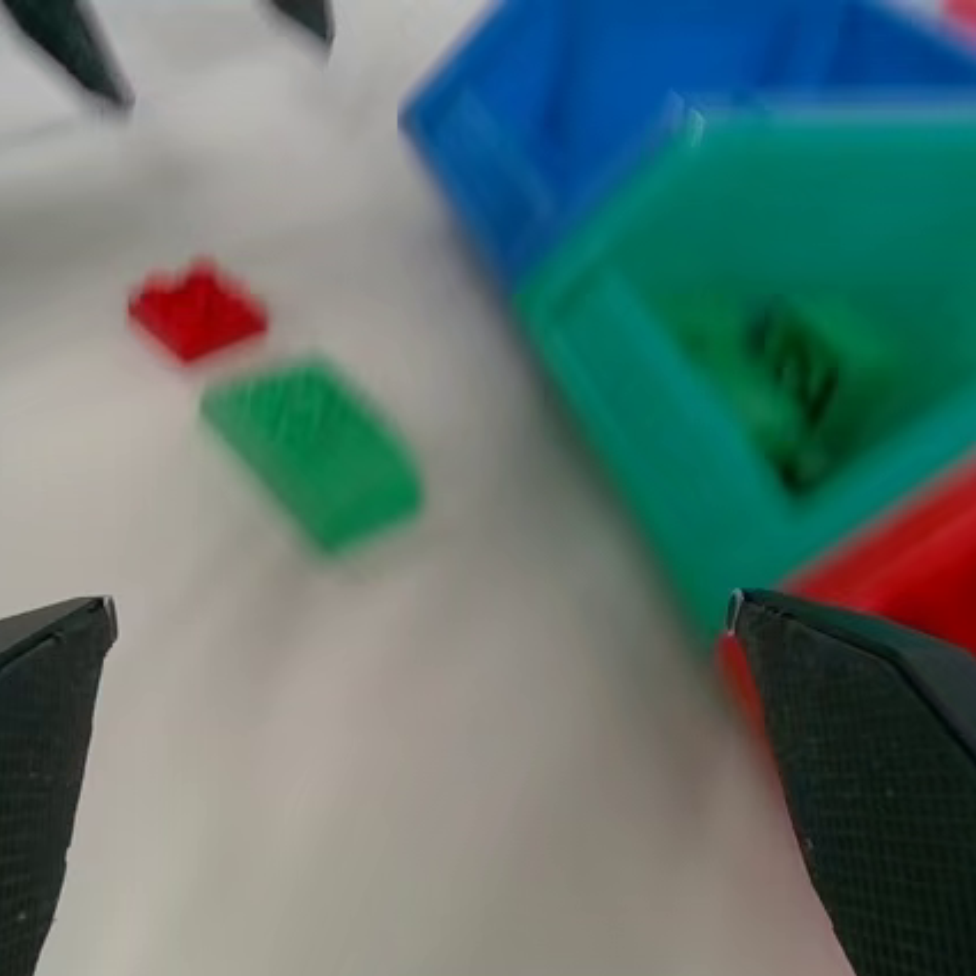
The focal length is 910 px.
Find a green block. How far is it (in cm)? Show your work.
Position in the image: (308, 435)
Edge pixels: (269, 489), (368, 403)
Size in pixels = sqrt((368 - 269)^2 + (489 - 403)^2) = 131 px
Actual size ≈ 3.6 cm
Depth = focal length * actual size / size in pixels = 910 * 3.6 / 131 = 25.0 cm
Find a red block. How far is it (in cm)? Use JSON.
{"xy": [196, 311], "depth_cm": 27.9}
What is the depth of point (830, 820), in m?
0.083
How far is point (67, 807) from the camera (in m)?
0.087
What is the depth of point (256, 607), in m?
0.223
